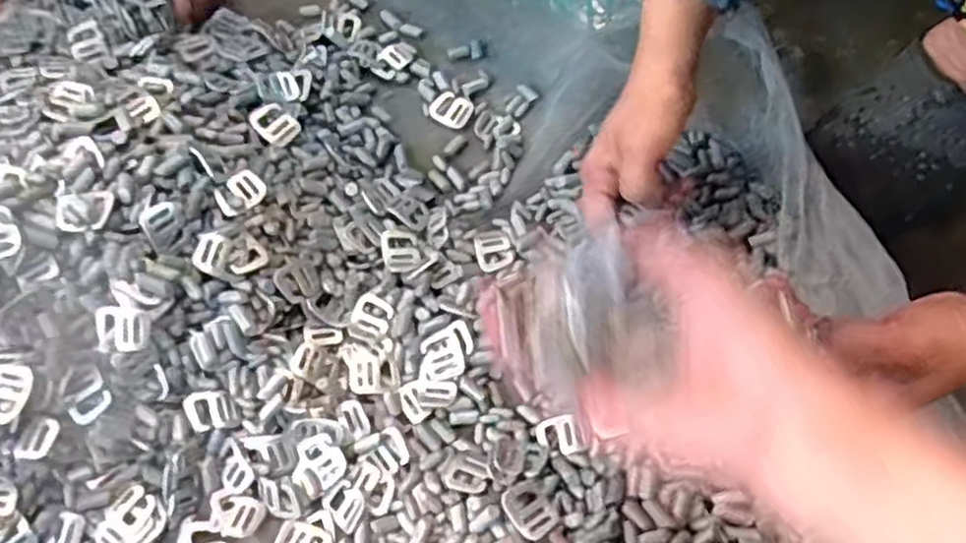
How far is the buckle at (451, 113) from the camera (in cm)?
61.8
